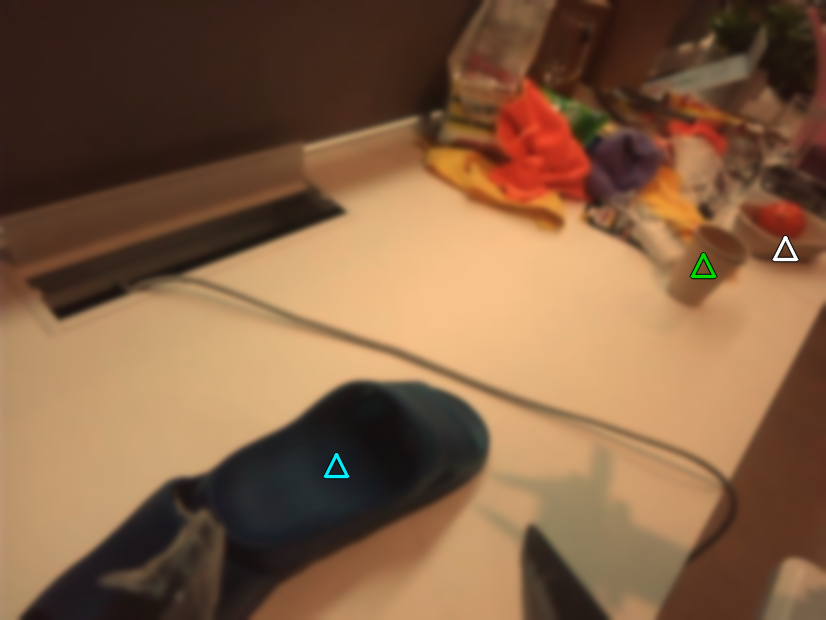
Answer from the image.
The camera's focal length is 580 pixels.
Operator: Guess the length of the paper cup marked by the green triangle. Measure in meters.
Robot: Roughly 0.115 metres
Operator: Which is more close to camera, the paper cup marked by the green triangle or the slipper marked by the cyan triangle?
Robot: The slipper
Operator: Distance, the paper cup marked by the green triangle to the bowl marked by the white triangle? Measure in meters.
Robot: Roughly 0.291 metres
